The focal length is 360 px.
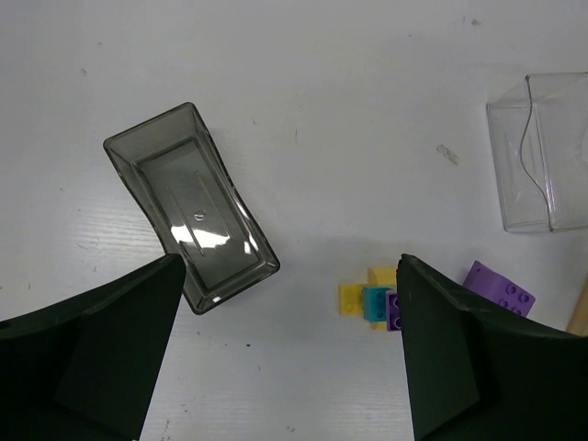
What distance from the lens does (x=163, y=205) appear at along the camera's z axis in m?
0.35

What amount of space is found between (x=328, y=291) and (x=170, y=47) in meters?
0.30

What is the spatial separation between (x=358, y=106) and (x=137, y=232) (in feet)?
0.86

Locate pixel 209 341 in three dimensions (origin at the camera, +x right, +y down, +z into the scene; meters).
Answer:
(-0.082, 0.114, 0.348)

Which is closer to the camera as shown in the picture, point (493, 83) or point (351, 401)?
point (351, 401)

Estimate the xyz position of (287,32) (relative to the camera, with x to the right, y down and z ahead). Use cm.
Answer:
(-0.7, -20.5, 38.4)

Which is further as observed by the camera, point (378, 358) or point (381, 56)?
point (381, 56)

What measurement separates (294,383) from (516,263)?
0.934 feet

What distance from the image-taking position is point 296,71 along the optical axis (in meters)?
0.38

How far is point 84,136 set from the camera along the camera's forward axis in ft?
1.12

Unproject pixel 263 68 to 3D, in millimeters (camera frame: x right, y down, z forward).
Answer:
(-32, -163, 376)

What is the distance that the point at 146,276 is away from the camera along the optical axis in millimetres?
116

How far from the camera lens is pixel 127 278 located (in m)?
0.12

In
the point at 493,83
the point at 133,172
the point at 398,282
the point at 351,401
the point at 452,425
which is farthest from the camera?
the point at 493,83

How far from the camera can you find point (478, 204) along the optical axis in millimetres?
408

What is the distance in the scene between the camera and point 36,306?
1.065 feet

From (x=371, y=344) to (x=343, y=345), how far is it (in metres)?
0.03

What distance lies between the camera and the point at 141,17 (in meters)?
0.36

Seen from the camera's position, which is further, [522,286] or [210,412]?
[522,286]

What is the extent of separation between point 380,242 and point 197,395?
238mm

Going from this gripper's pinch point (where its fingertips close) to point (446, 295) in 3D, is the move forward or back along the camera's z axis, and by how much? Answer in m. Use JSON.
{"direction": "back", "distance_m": 0.052}

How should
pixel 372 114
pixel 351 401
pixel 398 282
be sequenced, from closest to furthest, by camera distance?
pixel 398 282, pixel 351 401, pixel 372 114

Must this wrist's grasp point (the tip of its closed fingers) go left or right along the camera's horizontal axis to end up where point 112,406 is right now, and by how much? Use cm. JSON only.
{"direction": "left", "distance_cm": 4.2}

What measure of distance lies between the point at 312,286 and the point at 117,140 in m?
0.22

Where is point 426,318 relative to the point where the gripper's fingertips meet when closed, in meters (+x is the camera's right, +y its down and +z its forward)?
(0.045, 0.011, -0.045)

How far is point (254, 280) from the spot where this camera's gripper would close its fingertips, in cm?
15.2

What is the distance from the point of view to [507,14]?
17.03 inches
